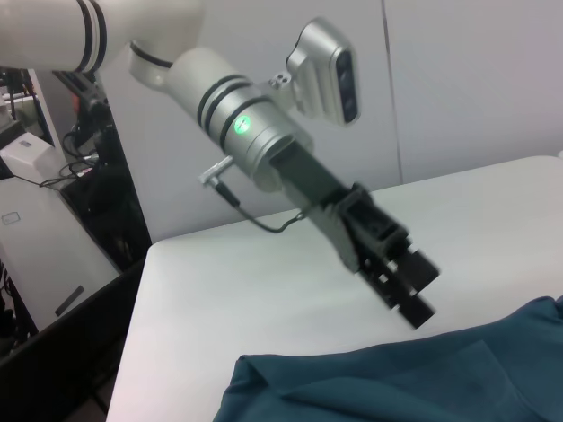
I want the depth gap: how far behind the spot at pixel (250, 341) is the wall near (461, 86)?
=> 33.5 centimeters
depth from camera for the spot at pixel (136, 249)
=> 197.0 centimeters
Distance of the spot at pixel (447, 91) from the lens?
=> 86.3 centimeters
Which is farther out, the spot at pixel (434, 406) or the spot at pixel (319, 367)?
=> the spot at pixel (319, 367)
